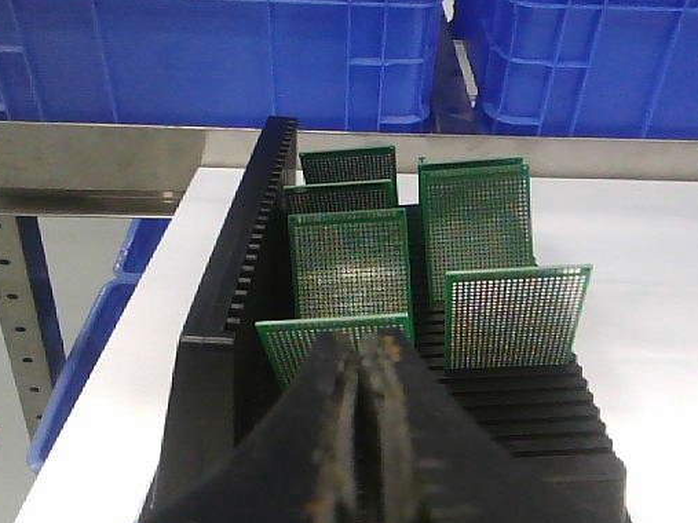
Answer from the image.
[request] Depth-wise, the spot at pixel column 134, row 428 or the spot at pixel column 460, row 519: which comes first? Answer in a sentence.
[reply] For the spot at pixel column 134, row 428 versus the spot at pixel column 460, row 519, closer to the camera is the spot at pixel column 460, row 519.
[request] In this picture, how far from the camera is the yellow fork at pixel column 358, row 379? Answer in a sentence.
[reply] This photo doesn't show any yellow fork.
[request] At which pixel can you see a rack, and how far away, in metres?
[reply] column 197, row 397, 0.261m
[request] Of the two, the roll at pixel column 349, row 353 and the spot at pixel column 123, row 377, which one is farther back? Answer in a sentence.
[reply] I don't see any roll in this image.
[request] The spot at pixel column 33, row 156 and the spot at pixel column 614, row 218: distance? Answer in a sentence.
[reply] The segment joining the spot at pixel column 33, row 156 and the spot at pixel column 614, row 218 has a length of 0.502m.
